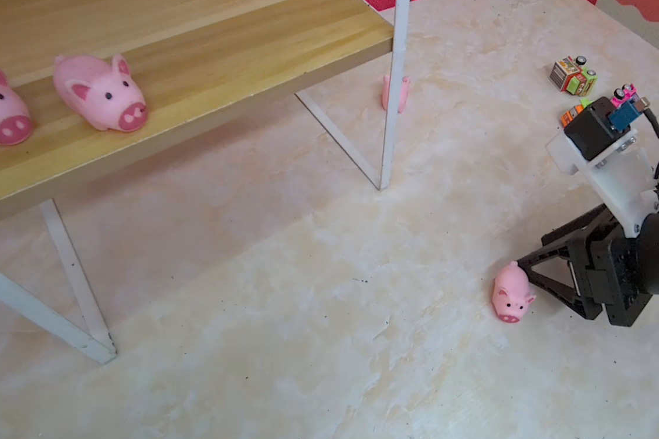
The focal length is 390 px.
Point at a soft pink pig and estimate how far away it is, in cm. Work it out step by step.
Position in the image: (97, 87)
Edge pixels: (99, 59), (100, 129)
Span in the image = sqrt((100 - 99)**2 + (129 - 59)**2) = 70 px
True span ~ 3.6 cm
Depth = focal length * true span / span in the image = 390 * 3.6 / 70 = 20.1 cm
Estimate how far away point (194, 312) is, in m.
0.34
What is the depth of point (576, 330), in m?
0.36
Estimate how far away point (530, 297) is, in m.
0.35
